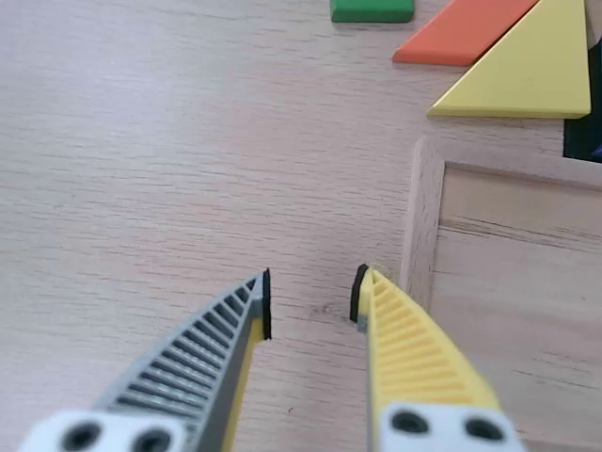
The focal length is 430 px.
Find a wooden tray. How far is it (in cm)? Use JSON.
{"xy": [423, 217], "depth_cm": 17.3}
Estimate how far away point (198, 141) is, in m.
0.174
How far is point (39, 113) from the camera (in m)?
0.172
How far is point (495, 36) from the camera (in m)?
0.179
